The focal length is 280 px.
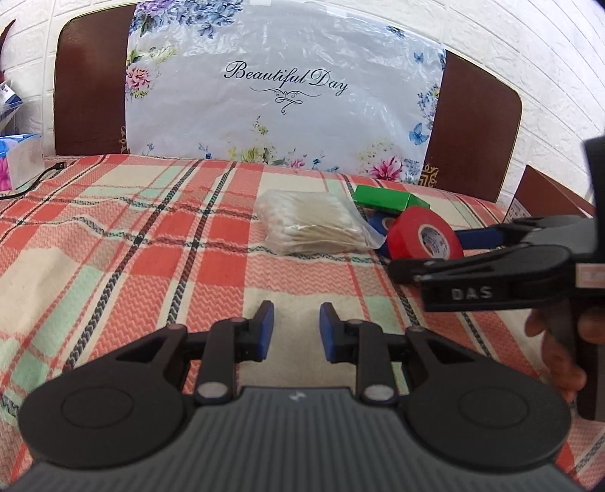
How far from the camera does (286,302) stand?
167mm

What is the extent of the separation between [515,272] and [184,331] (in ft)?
0.468

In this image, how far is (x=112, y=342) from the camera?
11.9cm

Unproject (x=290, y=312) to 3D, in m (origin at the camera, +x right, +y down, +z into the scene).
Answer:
(-0.002, 0.040, 0.161)

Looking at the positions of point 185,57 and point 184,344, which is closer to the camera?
point 184,344

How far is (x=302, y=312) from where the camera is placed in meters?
0.161

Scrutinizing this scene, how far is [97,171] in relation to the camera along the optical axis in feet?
0.938

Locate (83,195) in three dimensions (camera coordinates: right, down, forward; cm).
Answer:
(-21.9, -5.0, 23.1)

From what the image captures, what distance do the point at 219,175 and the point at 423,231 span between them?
8.80 inches

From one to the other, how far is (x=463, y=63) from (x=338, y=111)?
0.234m

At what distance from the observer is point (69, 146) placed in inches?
13.45

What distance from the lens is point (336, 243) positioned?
8.22 inches

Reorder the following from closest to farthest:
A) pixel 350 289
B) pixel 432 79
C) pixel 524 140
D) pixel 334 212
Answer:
pixel 350 289
pixel 334 212
pixel 432 79
pixel 524 140

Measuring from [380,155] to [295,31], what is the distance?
0.724ft

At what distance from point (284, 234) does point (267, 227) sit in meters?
0.027

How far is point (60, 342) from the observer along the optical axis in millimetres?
106

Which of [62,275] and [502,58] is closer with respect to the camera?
[62,275]

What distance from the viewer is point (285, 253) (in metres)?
0.204

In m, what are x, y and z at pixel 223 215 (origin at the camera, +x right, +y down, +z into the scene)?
(-0.061, -0.024, 0.235)

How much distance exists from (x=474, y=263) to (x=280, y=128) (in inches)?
12.37

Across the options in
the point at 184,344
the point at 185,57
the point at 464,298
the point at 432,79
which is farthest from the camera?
the point at 432,79

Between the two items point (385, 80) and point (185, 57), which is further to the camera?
point (385, 80)

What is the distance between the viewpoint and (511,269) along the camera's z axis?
0.349 feet
